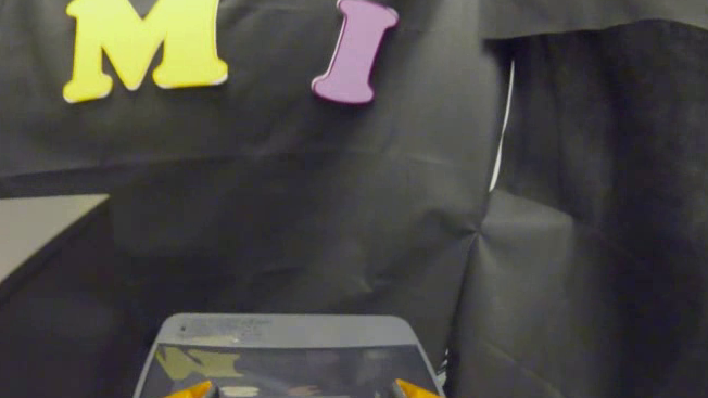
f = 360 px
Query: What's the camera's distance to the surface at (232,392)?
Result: Looks like 37 cm.
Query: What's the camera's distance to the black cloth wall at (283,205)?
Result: Looks like 82 cm.
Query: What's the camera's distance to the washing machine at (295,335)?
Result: Looks like 46 cm.
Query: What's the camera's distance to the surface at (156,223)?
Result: Looks like 72 cm.
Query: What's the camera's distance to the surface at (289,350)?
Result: Looks like 44 cm.
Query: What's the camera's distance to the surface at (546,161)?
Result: Looks like 70 cm.
